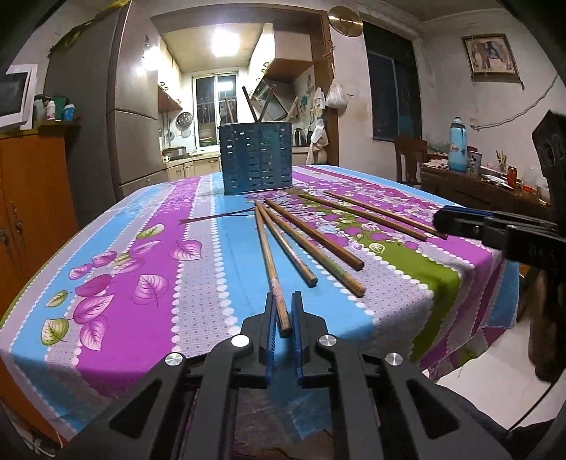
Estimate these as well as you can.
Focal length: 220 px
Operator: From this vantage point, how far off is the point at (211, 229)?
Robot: approximately 25.8 centimeters
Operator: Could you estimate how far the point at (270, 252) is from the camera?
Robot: approximately 19.7 centimeters
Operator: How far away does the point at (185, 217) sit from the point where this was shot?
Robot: approximately 31.0 centimeters
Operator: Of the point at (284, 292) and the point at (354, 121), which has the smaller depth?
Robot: the point at (284, 292)
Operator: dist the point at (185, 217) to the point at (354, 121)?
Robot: approximately 172.0 centimeters
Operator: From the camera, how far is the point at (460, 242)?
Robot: approximately 19.8 centimeters
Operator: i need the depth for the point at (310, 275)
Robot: approximately 15.6 centimeters
